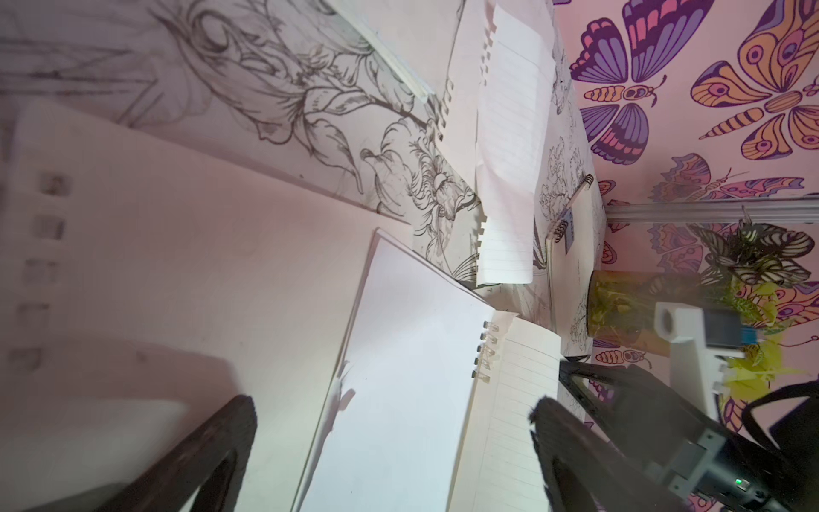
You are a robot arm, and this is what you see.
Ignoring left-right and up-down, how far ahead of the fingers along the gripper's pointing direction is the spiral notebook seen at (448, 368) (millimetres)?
roughly 88 mm
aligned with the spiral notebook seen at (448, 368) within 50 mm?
nope
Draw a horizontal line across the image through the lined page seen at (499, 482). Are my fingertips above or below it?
above
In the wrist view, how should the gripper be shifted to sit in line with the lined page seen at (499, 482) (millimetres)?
right: 81 mm and down: 165 mm
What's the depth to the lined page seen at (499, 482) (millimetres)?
roughly 224 mm
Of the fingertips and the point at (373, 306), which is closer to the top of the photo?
the point at (373, 306)
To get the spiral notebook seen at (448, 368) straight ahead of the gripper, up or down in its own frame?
down
